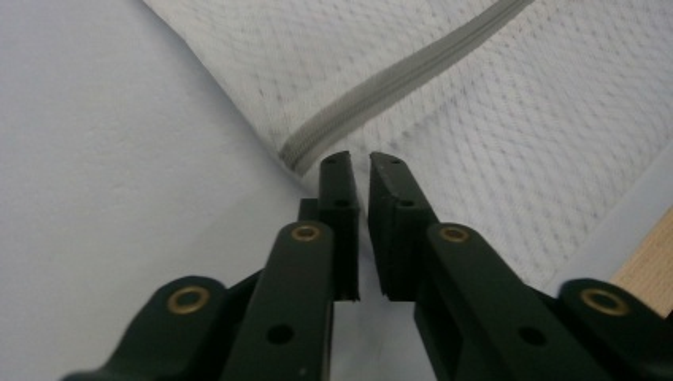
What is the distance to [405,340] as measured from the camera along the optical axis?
4.51 inches

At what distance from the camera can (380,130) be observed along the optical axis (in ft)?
0.406

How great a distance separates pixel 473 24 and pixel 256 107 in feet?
0.355

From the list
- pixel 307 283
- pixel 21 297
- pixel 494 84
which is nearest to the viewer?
pixel 307 283

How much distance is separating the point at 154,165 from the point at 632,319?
0.139 meters

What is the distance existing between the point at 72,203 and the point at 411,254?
4.67 inches

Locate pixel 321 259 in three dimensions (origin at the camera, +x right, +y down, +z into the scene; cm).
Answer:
(-0.3, 1.3, 6.6)

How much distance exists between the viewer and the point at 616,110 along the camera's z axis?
15.0 centimetres

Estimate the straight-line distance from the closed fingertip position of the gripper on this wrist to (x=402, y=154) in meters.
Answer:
0.027

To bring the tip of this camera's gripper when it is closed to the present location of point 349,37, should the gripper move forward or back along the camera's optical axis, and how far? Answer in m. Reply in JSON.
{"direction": "forward", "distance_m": 0.033}

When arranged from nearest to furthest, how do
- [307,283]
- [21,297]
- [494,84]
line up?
[307,283] → [21,297] → [494,84]

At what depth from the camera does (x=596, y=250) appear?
0.129 m

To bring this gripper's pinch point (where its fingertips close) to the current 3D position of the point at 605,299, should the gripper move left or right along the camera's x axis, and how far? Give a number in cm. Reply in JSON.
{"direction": "right", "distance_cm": 3.7}

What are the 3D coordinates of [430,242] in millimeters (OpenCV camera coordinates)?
(20, 11, 71)

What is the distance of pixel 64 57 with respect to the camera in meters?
0.138

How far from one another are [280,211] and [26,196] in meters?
0.089

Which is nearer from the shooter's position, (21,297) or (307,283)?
(307,283)

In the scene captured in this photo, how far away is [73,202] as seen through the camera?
0.397 ft

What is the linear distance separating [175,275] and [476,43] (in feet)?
0.509

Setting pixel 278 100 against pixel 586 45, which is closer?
pixel 278 100

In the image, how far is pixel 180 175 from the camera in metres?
0.127

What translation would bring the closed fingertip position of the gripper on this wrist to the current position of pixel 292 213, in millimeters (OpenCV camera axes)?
(-26, 2, 13)

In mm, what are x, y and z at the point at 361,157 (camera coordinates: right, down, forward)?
(9, -11, 119)

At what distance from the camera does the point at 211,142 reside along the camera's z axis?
0.433 feet

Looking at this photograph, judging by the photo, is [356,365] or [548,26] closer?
[356,365]

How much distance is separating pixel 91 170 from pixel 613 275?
0.644 ft

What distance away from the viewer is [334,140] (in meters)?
0.117
